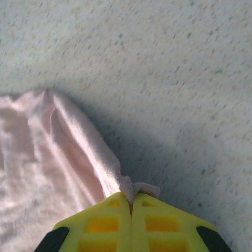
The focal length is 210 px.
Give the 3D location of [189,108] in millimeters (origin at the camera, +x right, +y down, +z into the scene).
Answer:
(62, -18, 199)

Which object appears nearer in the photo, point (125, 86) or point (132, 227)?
point (132, 227)

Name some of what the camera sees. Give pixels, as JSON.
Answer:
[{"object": "pink cloth", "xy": [136, 187]}]

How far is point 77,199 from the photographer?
219mm

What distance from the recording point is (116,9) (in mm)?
226

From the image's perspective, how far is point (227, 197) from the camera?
0.610 ft

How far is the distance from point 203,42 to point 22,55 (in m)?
0.216

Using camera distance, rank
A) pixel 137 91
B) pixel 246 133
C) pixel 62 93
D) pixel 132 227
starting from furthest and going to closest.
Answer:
pixel 62 93
pixel 137 91
pixel 246 133
pixel 132 227

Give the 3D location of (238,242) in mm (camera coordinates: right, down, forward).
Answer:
(102, 105, 182)

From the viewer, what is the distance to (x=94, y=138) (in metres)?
0.196

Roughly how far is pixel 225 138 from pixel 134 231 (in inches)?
6.20

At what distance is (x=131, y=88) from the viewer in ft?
0.713

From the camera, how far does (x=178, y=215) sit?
7.0 cm

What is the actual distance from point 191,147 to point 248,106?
0.207ft

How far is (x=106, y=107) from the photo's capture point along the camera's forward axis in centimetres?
22.5

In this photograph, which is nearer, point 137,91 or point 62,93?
point 137,91

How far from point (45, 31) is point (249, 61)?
22.9 centimetres

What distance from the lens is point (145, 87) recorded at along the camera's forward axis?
21.3cm
